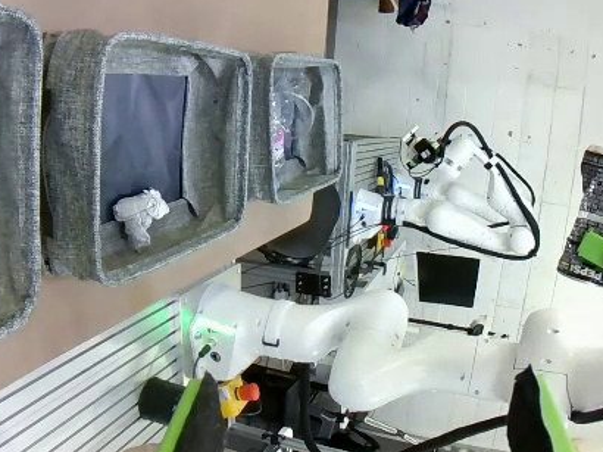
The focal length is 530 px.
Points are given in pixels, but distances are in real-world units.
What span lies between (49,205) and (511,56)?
334.8 cm

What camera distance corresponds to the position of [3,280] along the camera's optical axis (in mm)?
367

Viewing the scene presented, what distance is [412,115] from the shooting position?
138.30 inches

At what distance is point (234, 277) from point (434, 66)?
273.4 cm

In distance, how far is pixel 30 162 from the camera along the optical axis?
339 millimetres

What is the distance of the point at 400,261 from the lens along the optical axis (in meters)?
2.85

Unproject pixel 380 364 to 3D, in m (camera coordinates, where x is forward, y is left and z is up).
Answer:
(0.874, -0.132, -0.233)

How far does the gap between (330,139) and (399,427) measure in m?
3.39

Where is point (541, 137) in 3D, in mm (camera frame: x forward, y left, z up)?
(3214, -1562, 590)

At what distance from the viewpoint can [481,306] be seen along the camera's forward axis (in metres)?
3.60

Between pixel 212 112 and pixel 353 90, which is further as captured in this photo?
pixel 353 90

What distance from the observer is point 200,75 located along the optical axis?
64.7 centimetres

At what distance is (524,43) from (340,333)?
2910 mm

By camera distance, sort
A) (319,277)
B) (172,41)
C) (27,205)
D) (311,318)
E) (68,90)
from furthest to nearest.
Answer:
1. (319,277)
2. (311,318)
3. (172,41)
4. (68,90)
5. (27,205)

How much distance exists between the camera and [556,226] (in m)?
3.29

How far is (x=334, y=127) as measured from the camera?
3.233 ft

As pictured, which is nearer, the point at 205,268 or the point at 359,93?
the point at 205,268

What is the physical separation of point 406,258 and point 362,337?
2166 millimetres

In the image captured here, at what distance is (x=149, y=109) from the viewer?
0.58 m

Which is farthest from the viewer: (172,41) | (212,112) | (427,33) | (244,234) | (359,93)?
(359,93)

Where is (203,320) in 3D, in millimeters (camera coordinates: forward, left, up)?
(1006, 190, -180)

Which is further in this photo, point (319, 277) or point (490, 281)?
point (490, 281)

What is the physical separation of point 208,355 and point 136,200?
1.807 ft
